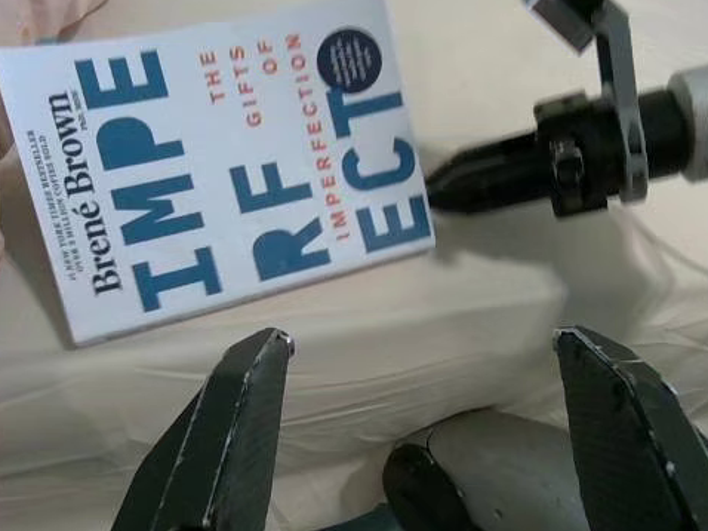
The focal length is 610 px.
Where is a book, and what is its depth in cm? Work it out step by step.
Pixel: (215, 165)
Edges: (32, 199), (403, 100)
Size in pixels = sqrt((403 - 32)^2 + (199 - 100)^2) = 384 px
Actual size: about 19.9 cm
Distance from the camera = focal length * actual size / size in pixels = 610 * 19.9 / 384 = 31.6 cm
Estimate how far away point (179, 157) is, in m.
0.314
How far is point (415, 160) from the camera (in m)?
0.348
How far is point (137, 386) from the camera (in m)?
0.288
